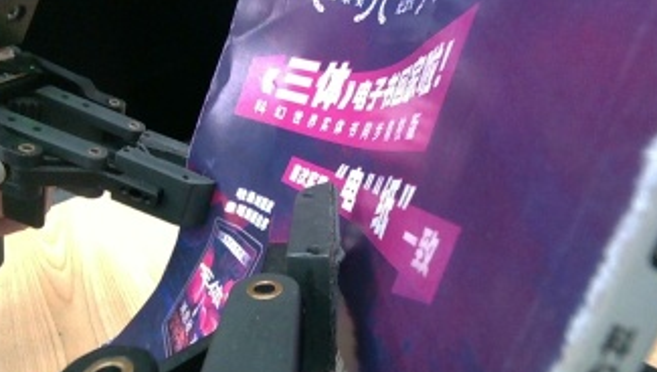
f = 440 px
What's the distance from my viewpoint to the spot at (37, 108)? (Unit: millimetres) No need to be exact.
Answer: About 196 mm from the camera.
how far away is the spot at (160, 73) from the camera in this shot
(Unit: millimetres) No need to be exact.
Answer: 1317 mm, roughly.
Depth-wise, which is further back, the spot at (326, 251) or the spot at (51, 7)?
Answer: The spot at (51, 7) is deeper.
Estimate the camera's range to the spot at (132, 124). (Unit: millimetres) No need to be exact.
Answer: Approximately 212 mm.
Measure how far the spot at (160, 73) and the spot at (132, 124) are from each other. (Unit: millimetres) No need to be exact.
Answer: They're about 1216 mm apart.
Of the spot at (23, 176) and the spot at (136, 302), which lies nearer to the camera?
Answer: The closer one is the spot at (23, 176).
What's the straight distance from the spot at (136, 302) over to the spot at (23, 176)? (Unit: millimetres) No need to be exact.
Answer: Somewhere around 162 mm.
